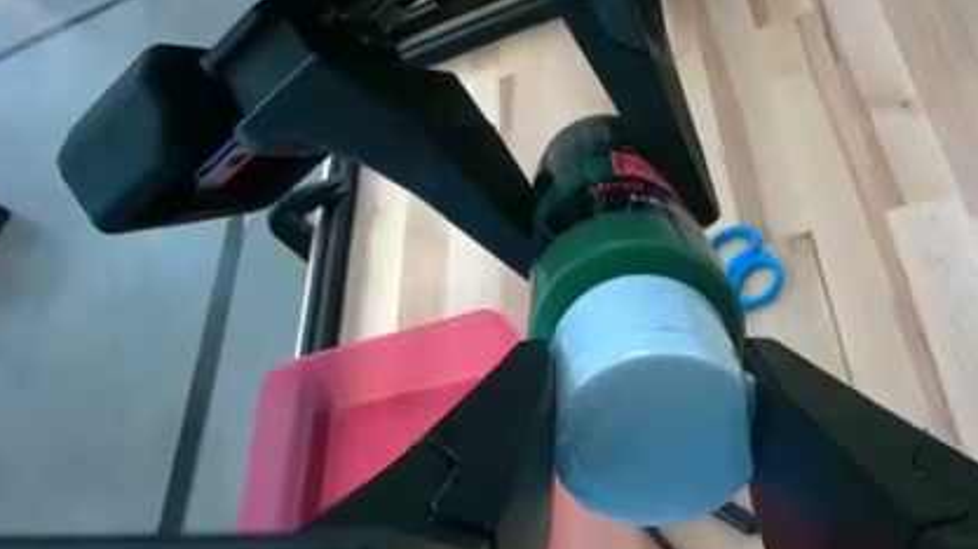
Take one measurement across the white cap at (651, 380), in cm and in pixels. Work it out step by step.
Real span ~ 3.2 cm
Edges: (649, 275), (655, 523)
Span in pixels = sqrt((655 - 649)**2 + (523 - 275)**2) = 248 px
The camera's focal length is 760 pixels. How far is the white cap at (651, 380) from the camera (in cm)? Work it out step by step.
Depth = focal length * real span / span in pixels = 760 * 3.2 / 248 = 9.8 cm
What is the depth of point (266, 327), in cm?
190.9
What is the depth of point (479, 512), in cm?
6.0
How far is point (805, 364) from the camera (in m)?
0.10
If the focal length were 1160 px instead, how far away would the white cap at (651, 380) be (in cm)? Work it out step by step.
Depth = focal length * real span / span in pixels = 1160 * 3.2 / 248 = 15.0 cm
